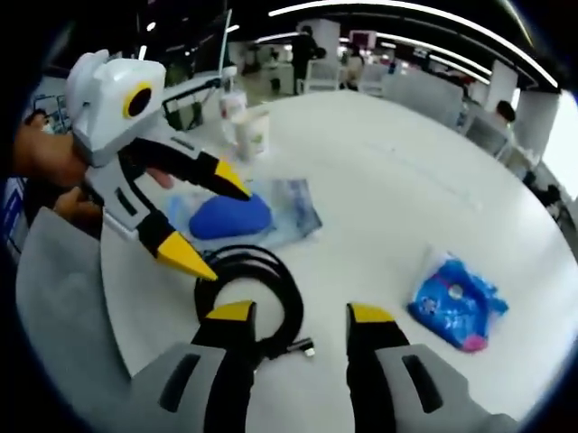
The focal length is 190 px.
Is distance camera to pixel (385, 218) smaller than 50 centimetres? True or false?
true
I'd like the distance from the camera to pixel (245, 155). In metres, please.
The depth is 0.327 metres.
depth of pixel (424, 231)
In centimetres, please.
Pixel (424, 231) sits about 22.4 centimetres away.
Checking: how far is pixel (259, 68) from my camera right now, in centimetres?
Around 360.3 centimetres.
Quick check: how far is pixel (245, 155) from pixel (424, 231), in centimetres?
Somewhere around 32.0 centimetres.
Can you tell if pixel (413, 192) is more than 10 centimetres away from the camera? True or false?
true
